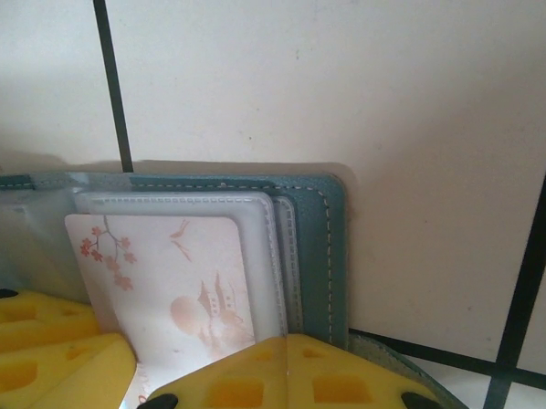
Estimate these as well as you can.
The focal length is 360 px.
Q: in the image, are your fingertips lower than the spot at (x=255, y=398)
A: no
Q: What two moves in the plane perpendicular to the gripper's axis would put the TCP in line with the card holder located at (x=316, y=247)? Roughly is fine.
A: 1 centimetre right; 3 centimetres up
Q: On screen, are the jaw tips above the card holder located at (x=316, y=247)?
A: no
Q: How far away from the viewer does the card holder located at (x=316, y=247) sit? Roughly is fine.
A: about 8 centimetres
